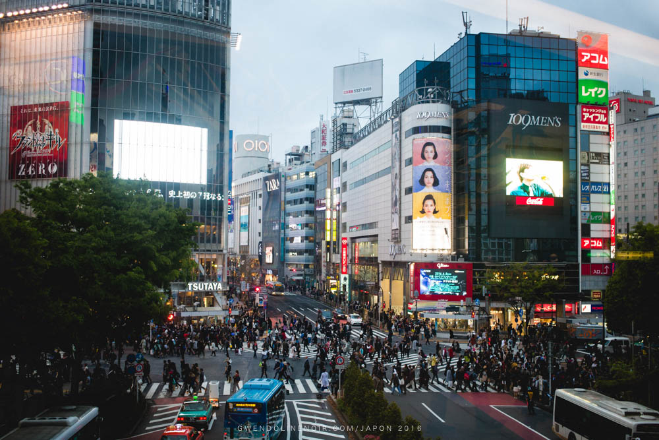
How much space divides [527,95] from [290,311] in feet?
127

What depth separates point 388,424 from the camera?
55.9 feet

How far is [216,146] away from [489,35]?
3423cm

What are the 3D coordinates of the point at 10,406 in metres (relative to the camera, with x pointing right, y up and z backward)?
(-11.86, -6.94, -20.50)

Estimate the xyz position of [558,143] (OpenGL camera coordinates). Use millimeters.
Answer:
(26304, 8781, -63281)

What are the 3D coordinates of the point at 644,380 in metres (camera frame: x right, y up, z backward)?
(13.19, -6.70, -23.05)

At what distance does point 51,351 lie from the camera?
2342cm

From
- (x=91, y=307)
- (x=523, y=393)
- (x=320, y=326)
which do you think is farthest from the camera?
(x=320, y=326)

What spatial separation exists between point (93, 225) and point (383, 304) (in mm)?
47872

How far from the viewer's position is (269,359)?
38.3 m

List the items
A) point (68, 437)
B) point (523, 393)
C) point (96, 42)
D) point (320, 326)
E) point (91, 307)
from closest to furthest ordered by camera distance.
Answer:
point (68, 437), point (91, 307), point (523, 393), point (320, 326), point (96, 42)

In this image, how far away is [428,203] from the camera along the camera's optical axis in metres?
61.9

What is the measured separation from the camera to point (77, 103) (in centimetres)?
5928

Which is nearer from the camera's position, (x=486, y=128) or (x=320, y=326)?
(x=320, y=326)

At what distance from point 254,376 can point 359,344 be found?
9.88 m

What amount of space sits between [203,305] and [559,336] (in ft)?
121

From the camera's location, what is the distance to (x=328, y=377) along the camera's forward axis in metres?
30.4

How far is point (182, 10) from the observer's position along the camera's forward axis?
62.2 m

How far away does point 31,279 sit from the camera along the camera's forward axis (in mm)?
18375

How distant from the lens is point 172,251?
27281mm

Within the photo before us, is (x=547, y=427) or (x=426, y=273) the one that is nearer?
(x=547, y=427)

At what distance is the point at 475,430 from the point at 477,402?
542 cm

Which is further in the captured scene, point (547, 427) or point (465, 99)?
point (465, 99)
